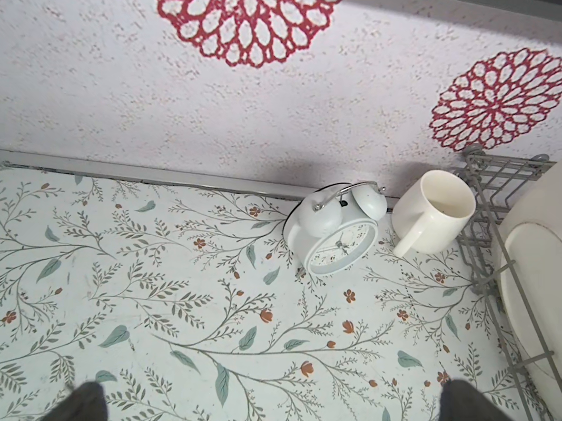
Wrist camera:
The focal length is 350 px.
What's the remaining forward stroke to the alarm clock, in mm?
254mm.
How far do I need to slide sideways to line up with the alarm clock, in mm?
48mm right.
